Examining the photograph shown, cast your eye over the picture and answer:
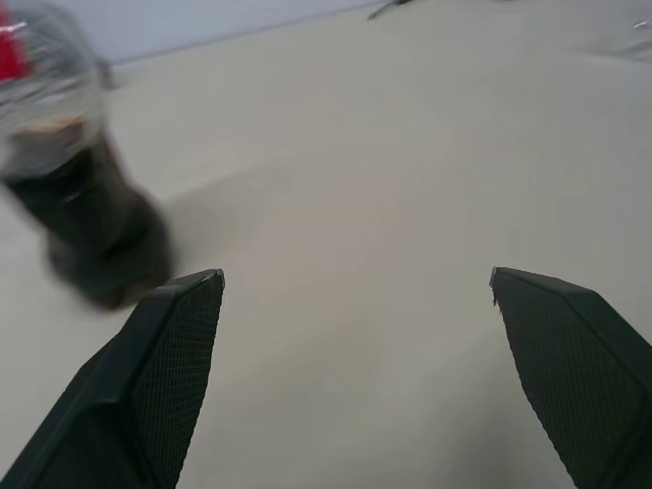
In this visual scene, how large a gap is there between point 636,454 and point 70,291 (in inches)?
9.14

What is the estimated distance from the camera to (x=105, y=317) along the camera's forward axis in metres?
0.194

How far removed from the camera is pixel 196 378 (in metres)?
0.080

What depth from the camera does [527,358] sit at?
85 mm

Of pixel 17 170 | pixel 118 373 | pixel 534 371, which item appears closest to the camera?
pixel 118 373

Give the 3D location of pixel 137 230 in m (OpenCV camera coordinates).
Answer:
(-0.085, -0.007, 0.182)

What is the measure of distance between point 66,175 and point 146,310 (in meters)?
0.097

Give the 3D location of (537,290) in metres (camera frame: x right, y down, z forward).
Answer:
(0.043, 0.009, 0.082)

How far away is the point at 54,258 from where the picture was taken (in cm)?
17.0

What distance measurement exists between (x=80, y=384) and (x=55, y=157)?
109 millimetres

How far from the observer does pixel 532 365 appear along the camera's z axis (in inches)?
3.26

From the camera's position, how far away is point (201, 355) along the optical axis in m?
0.084

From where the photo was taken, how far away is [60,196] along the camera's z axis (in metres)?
0.143

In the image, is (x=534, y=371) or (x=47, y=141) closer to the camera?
(x=534, y=371)

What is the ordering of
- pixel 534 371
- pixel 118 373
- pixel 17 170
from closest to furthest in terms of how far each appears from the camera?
pixel 118 373
pixel 534 371
pixel 17 170

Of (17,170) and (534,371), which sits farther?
(17,170)

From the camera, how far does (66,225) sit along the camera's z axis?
0.501 feet

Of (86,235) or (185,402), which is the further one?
(86,235)

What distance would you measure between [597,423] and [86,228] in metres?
0.170

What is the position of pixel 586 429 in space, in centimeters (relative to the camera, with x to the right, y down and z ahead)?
(4.3, 3.1, 6.7)

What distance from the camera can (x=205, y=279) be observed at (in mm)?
91

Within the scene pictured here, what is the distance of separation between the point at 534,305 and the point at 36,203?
15.7 centimetres
